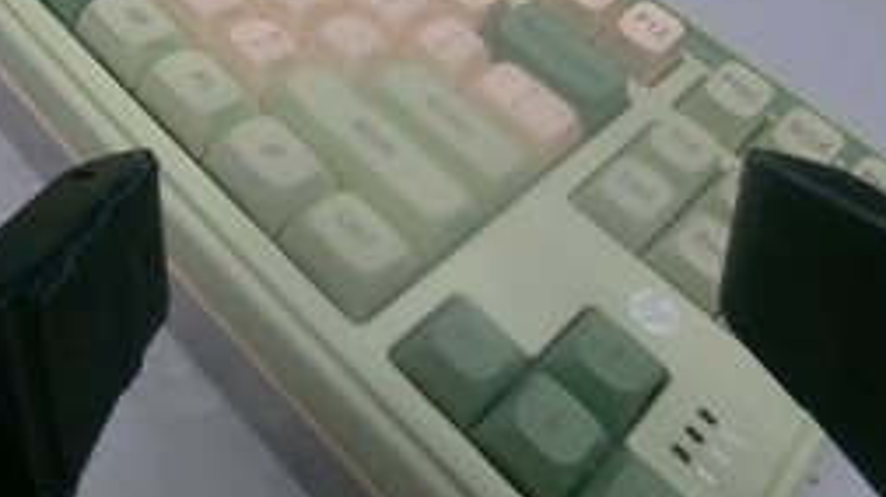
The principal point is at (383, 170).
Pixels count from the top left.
Find the Ctrl key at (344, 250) in the camera frame (x right, y up, z backward) and report its coordinates in centimetres. (-0.7, -1.5, -14.0)
